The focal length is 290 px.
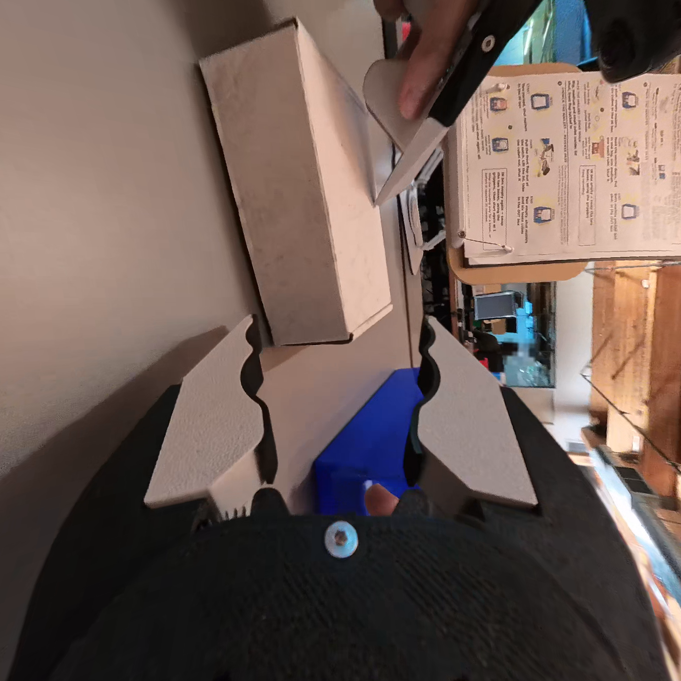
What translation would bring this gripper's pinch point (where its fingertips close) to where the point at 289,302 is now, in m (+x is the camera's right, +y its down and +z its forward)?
(-0.030, -0.008, 0.018)

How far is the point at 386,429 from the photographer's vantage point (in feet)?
0.84

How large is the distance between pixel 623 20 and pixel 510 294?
266.5 centimetres

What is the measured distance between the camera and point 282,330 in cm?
17.9

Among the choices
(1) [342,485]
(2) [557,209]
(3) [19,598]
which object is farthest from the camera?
(2) [557,209]

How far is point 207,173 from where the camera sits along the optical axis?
0.486ft

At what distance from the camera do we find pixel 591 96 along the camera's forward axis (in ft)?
1.49

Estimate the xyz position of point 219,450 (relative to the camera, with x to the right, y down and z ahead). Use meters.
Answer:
(-0.029, 0.026, 0.069)

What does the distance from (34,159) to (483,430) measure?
0.513 ft

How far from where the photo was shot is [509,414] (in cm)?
7.9

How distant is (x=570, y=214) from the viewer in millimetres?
464

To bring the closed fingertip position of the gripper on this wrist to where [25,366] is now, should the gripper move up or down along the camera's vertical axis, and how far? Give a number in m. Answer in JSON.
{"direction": "down", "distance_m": 0.022}

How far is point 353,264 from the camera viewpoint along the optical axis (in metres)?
0.18

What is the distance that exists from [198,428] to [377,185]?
418 mm

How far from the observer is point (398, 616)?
0.04m

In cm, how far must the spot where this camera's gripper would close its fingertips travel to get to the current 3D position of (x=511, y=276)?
43.5

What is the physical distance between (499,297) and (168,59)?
279.4 cm

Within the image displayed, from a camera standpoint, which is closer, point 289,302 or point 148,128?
point 148,128

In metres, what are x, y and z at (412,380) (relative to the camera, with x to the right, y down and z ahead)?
(0.096, 0.054, 0.384)

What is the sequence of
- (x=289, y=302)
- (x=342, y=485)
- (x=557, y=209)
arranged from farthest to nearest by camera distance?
(x=557, y=209) → (x=342, y=485) → (x=289, y=302)

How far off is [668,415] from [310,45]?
6519 mm

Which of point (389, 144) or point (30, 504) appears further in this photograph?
point (389, 144)

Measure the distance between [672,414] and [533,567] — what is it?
650.7 cm

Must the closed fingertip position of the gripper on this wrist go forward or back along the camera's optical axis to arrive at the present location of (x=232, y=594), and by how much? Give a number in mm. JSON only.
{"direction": "back", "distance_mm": 109}

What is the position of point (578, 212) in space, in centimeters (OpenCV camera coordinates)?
(38.7, -20.8, 46.5)

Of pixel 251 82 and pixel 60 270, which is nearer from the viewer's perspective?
pixel 60 270

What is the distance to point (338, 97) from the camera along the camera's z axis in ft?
0.56
